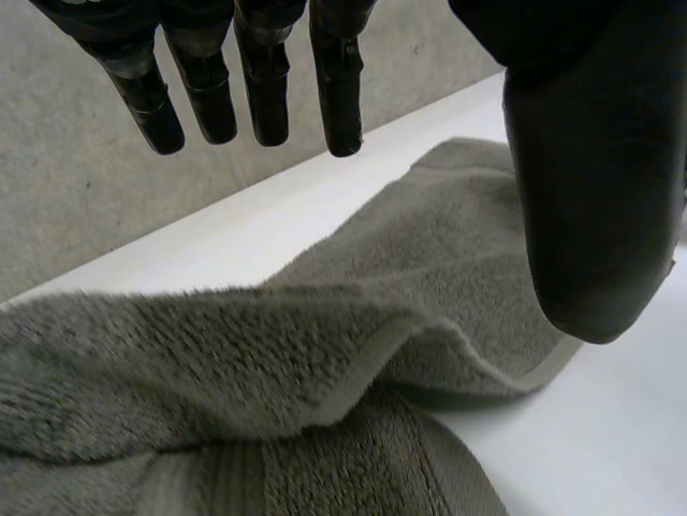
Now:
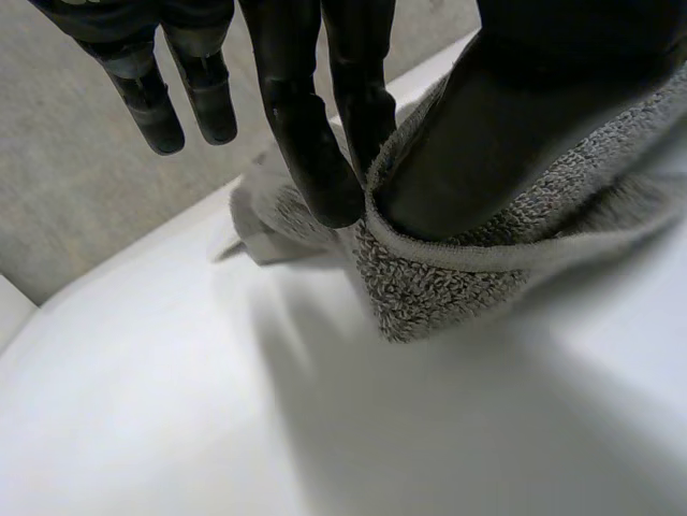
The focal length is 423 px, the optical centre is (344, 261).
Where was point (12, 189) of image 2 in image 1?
out of view
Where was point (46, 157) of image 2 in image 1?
out of view
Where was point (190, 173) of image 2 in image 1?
[74, 236]
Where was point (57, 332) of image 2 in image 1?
out of view
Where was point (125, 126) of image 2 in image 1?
[0, 181]
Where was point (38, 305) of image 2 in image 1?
out of view
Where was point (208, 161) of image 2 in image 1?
[96, 225]
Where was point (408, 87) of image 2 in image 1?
[306, 176]
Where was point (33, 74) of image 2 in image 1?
out of view
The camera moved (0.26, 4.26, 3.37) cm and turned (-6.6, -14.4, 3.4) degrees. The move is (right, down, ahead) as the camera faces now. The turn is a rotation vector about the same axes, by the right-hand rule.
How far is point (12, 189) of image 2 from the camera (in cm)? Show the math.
Same point in image 1: out of view, so can't triangulate
Depth ≈ 58.4 cm
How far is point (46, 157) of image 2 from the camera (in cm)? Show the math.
Same point in image 1: out of view, so can't triangulate
Depth ≈ 58.3 cm
